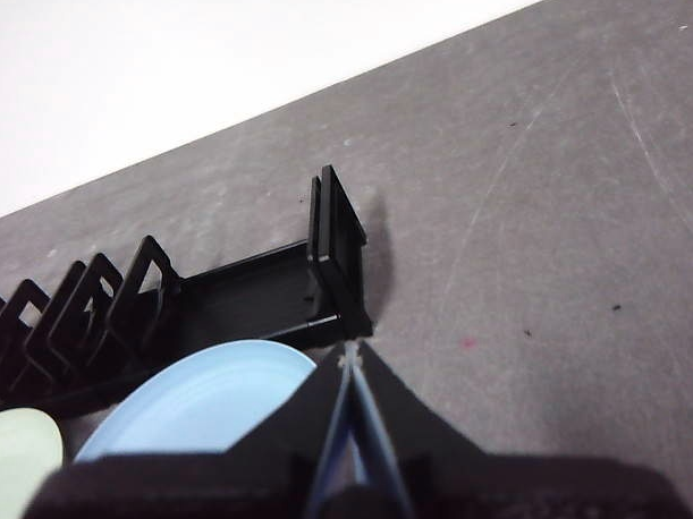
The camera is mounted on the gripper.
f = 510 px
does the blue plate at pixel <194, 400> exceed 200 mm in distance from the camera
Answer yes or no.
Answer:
yes
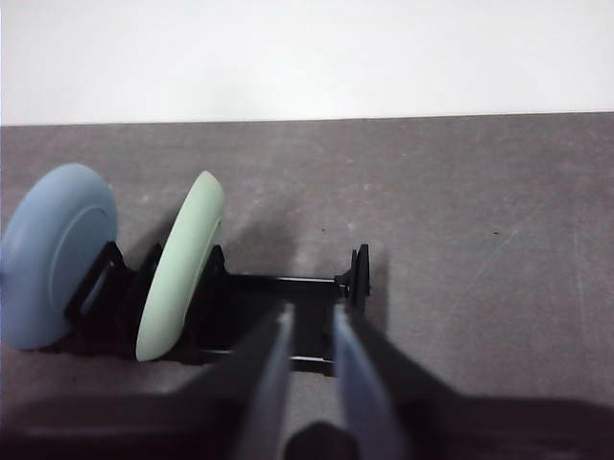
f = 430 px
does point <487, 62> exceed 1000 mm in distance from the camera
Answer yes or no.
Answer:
no
